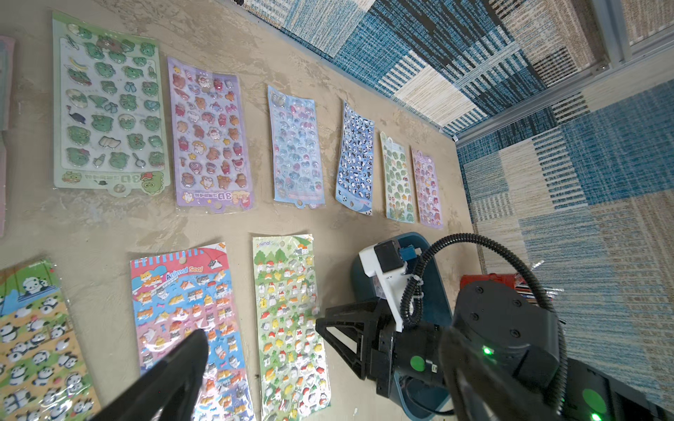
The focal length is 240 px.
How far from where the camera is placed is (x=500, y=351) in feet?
0.589

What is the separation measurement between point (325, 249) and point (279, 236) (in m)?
0.081

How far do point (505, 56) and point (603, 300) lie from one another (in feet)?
1.861

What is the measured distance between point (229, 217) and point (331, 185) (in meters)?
0.189

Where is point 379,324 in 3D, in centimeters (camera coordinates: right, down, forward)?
(6.1, 12.8, 26.8)

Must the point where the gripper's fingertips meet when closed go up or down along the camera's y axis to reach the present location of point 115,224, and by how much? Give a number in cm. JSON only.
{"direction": "up", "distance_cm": 3.1}

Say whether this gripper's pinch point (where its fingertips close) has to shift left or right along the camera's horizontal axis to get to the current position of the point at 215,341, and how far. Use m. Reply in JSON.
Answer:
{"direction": "left", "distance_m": 0.127}

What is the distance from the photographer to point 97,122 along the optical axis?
0.846ft

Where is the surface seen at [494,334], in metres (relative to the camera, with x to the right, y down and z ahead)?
(0.133, 0.096, 0.186)

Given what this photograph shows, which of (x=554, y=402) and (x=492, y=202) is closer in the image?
(x=554, y=402)

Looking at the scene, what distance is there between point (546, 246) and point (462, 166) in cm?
32.2

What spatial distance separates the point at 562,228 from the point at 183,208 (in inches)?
32.93

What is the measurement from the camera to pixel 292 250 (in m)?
0.355

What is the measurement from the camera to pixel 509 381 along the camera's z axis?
6.6 cm

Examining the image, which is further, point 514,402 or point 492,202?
point 492,202

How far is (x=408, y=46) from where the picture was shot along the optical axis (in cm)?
52.9

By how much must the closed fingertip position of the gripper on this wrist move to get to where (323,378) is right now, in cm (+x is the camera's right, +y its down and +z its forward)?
(-0.3, 17.9, 23.6)

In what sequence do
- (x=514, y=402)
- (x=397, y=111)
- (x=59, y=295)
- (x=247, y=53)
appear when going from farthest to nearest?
(x=397, y=111), (x=247, y=53), (x=59, y=295), (x=514, y=402)

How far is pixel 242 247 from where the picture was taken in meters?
0.315

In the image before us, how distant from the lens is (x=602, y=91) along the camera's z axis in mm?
572

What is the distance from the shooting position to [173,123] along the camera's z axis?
11.85 inches

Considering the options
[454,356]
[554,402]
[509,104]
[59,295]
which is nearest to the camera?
[454,356]

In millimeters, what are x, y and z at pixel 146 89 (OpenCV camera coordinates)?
(-224, -134, 294)

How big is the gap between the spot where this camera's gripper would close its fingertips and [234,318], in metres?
0.235

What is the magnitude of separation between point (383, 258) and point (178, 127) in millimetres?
298

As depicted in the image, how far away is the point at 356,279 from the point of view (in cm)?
39.5

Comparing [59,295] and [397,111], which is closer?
[59,295]
